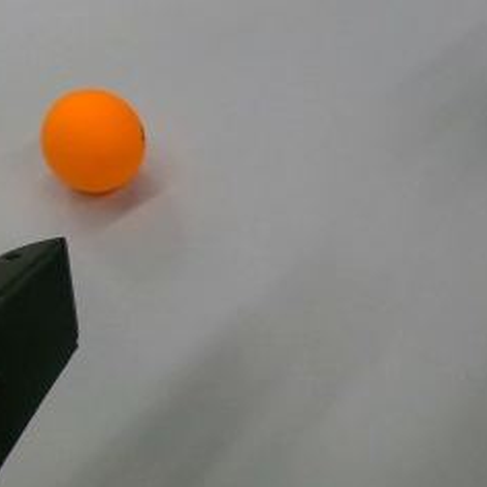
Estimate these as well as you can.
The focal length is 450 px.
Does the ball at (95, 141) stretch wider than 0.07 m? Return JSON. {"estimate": false}
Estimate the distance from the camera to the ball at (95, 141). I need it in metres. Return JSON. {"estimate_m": 0.167}
